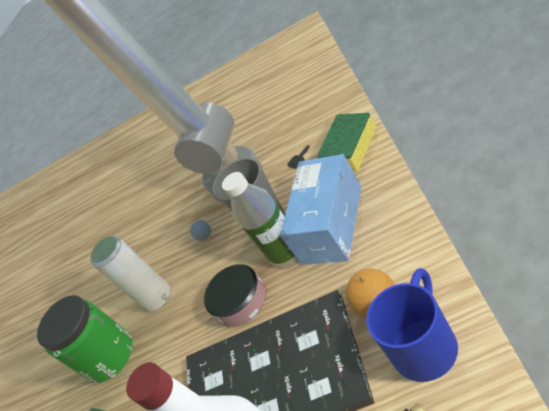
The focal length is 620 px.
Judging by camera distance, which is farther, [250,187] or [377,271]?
[250,187]

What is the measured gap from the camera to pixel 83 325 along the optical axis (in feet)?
2.72

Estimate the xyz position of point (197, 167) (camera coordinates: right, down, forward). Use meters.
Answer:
(-0.122, -0.060, 0.974)

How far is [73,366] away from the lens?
0.85 meters

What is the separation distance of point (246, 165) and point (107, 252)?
0.23 m

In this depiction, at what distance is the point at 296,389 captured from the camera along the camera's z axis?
72.4cm

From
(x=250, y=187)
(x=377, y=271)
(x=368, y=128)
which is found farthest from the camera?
(x=368, y=128)

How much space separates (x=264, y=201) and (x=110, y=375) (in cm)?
34.3

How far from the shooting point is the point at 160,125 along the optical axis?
1.28 metres

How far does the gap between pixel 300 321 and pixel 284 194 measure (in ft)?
0.82

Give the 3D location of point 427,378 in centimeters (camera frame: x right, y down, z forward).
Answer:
(16.5, 18.6, 66.5)

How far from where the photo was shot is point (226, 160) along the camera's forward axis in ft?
3.23

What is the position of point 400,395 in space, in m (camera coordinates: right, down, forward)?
(0.137, 0.208, 0.676)

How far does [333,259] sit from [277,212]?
3.93 inches

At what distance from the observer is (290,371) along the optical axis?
0.74m

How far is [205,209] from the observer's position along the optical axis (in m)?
1.04

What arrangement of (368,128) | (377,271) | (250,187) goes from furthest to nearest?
(368,128), (250,187), (377,271)

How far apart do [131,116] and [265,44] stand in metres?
1.73

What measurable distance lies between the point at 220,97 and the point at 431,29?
50.63 inches

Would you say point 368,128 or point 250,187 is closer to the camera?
point 250,187

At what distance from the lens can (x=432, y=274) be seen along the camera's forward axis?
0.75 m

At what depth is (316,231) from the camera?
78.7cm
